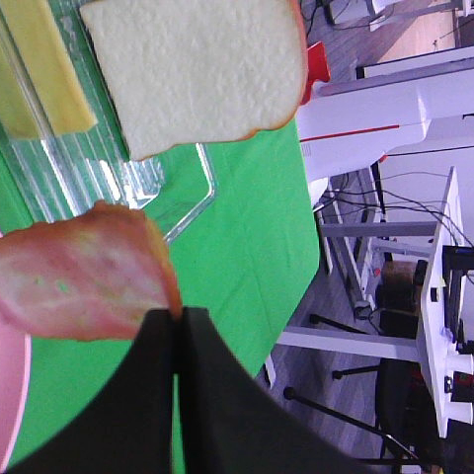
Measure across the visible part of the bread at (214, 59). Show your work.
Actual size ≈ 13.1 cm
Edges: (106, 82), (304, 41)
Apparent size = √((304 − 106)² + (82 − 41)²) = 202 px
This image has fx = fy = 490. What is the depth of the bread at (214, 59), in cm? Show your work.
Distance from the camera = focal length × actual size ÷ apparent size = 490 × 13.1 ÷ 202 = 31.8 cm
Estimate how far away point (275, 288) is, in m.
0.55
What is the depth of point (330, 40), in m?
3.25
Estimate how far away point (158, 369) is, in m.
0.09
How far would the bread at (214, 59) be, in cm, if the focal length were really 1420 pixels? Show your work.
Distance from the camera = focal length × actual size ÷ apparent size = 1420 × 13.1 ÷ 202 = 92.1 cm
